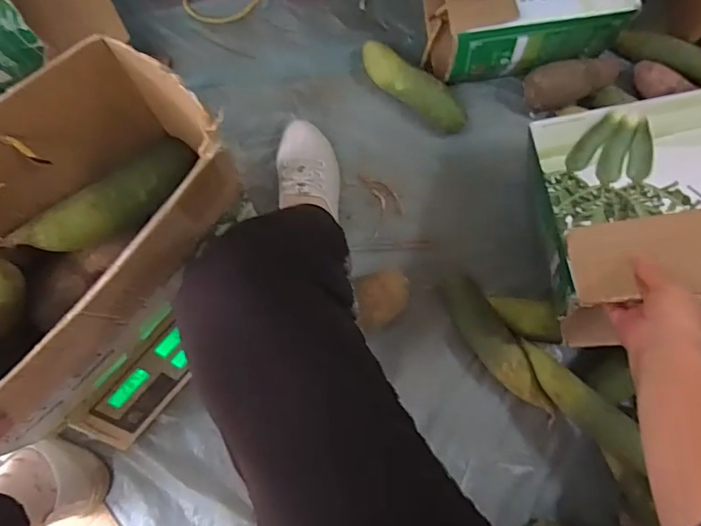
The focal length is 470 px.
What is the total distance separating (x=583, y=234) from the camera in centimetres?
55.2

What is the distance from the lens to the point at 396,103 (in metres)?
0.757

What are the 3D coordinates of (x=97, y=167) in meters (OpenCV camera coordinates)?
(-0.271, -0.102, 0.483)

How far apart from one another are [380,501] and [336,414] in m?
0.070

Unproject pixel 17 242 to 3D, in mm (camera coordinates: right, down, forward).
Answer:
(-344, -22, 466)

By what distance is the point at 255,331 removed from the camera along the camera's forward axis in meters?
0.308

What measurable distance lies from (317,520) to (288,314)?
144 millimetres

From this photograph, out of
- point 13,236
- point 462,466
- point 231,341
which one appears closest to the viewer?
point 231,341

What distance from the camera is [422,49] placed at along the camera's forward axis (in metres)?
0.787

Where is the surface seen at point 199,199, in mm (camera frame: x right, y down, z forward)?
(-121, -51, 368)

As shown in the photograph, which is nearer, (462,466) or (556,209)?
(556,209)

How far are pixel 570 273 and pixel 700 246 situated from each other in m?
0.128

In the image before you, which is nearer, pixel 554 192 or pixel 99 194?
pixel 99 194

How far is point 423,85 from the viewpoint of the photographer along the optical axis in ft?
2.374

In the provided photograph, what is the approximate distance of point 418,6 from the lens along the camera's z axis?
0.801 meters

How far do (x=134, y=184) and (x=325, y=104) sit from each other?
37.1 cm

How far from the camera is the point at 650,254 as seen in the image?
531 mm

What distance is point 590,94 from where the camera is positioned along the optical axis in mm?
769

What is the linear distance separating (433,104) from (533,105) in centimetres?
16.7

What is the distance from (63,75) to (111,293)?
0.192 metres

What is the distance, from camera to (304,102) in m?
0.771

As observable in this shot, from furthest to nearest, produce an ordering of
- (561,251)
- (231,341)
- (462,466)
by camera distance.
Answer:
1. (462,466)
2. (561,251)
3. (231,341)

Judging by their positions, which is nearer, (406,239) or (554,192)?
(554,192)
